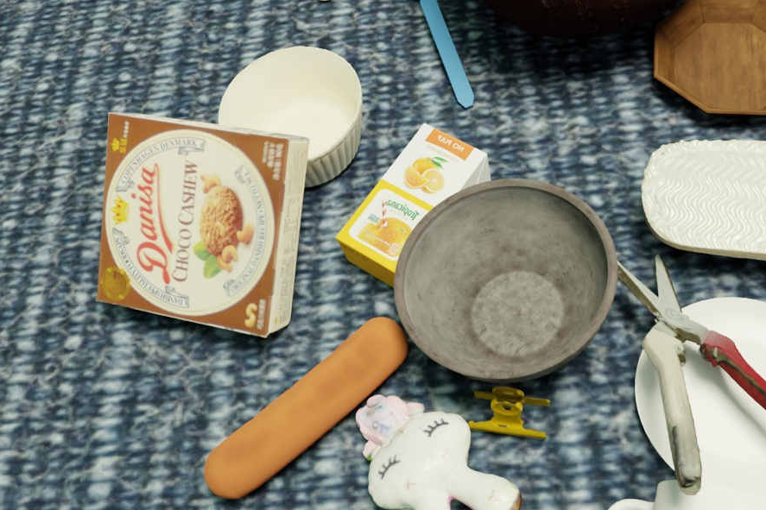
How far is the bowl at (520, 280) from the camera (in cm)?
53.7
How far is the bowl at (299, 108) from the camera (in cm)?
64.3
